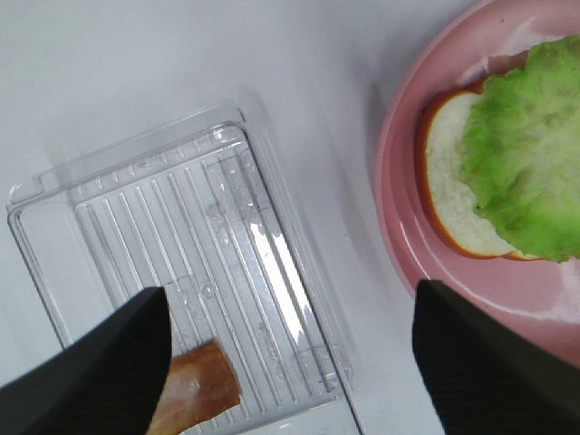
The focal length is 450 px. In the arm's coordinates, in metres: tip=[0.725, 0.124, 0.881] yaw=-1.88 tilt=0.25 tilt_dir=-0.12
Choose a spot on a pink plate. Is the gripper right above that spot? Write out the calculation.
Pink plate: at (532, 296)
Spot straight below the gripper: (295, 219)
Gap right in the image ~ 0.141 m
Gap up in the image ~ -0.042 m
Image right, in the arm's axes = (cos(yaw), sin(yaw)) = (cos(-1.88), sin(-1.88)) = (-0.304, -0.953)
Image up, in the arm's axes = (-sin(yaw), cos(yaw)) = (0.953, -0.304)
Move = gap right * image right + gap up * image up = 0.141 * (-0.304, -0.953) + (-0.042) * (0.953, -0.304) = (-0.083, -0.122) m
Goal = tip + move = (0.725, 0.124) + (-0.083, -0.122) = (0.642, 0.002) m
Length of the move = sqrt((-0.083)**2 + (-0.122)**2) = 0.148 m
Lined up (within 0.02 m)? 0.148 >= 0.02, so no
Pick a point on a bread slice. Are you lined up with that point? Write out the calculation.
Bread slice: at (448, 199)
Spot straight below the gripper: (295, 219)
Gap right in the image ~ 0.084 m
Gap up in the image ~ 0.016 m
Image right, in the arm's axes = (cos(yaw), sin(yaw)) = (cos(-1.88), sin(-1.88)) = (-0.304, -0.953)
Image up, in the arm's axes = (-sin(yaw), cos(yaw)) = (0.953, -0.304)
Move = gap right * image right + gap up * image up = 0.084 * (-0.304, -0.953) + 0.016 * (0.953, -0.304) = (-0.010, -0.085) m
Goal = tip + move = (0.725, 0.124) + (-0.010, -0.085) = (0.715, 0.039) m
Length of the move = sqrt((-0.010)**2 + (-0.085)**2) = 0.086 m
Lined up (within 0.02 m)? 0.086 >= 0.02, so no
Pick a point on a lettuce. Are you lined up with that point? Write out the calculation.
Lettuce: at (520, 144)
Spot straight below the gripper: (295, 219)
Gap right in the image ~ 0.117 m
Gap up in the image ~ 0.047 m
Image right, in the arm's axes = (cos(yaw), sin(yaw)) = (cos(-1.88), sin(-1.88)) = (-0.304, -0.953)
Image up, in the arm's axes = (-sin(yaw), cos(yaw)) = (0.953, -0.304)
Move = gap right * image right + gap up * image up = 0.117 * (-0.304, -0.953) + 0.047 * (0.953, -0.304) = (0.009, -0.126) m
Goal = tip + move = (0.725, 0.124) + (0.009, -0.126) = (0.734, -0.002) m
Length of the move = sqrt(0.009**2 + (-0.126)**2) = 0.126 m
Lined up (within 0.02 m)? 0.126 >= 0.02, so no
